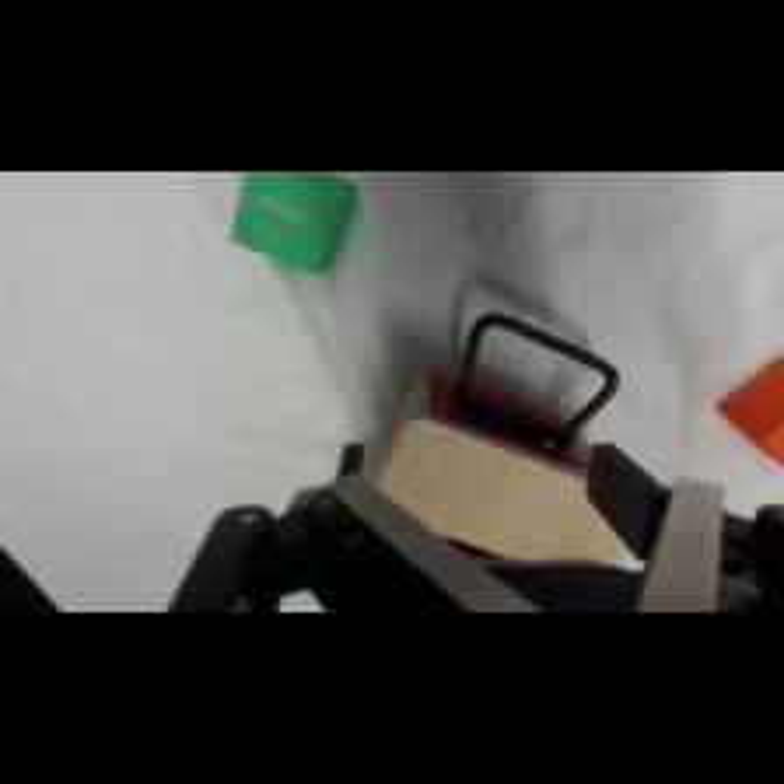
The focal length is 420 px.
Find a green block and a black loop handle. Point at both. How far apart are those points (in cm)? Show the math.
Green block: pixel (295, 218), depth ≈ 24.7 cm
Black loop handle: pixel (547, 435), depth ≈ 27.0 cm
Offset in the image plane ≈ 20.2 cm
Depth offset = 27.0 - 24.7 = 2.3 cm
Total distance = √(offset in the image plane² + depth offset²) = √(20.2² + 2.3²) = 20.3 cm
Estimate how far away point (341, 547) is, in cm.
9.6
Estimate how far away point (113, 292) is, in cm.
32.1
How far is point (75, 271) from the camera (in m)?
0.317
